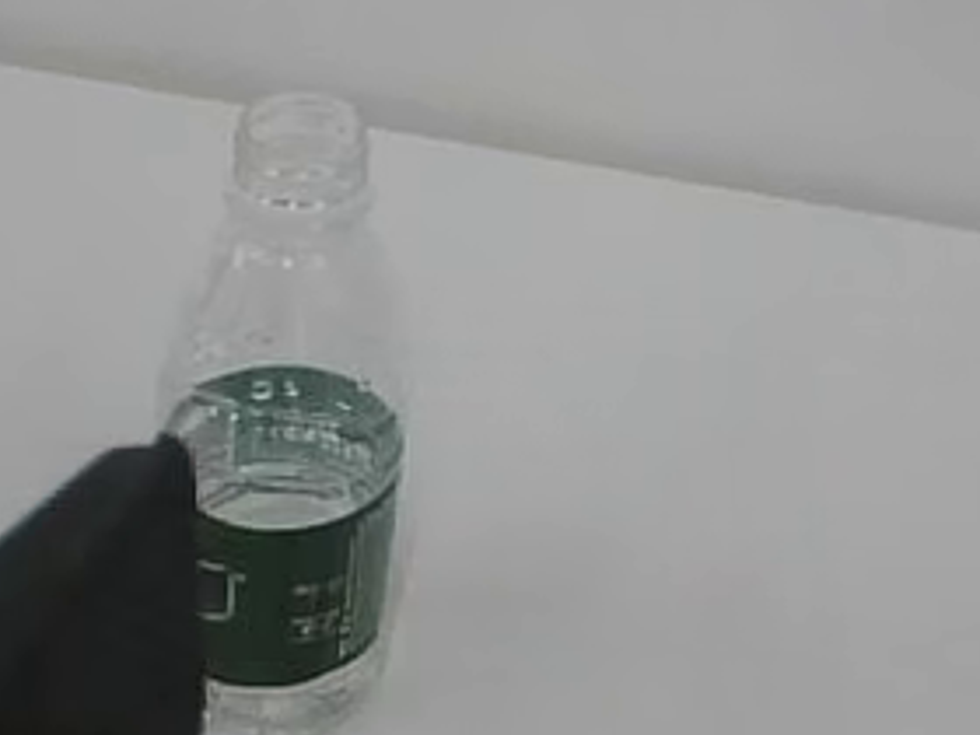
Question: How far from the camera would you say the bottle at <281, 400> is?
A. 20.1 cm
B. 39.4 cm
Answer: B

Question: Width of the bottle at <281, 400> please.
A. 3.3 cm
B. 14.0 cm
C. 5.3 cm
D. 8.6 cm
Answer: C

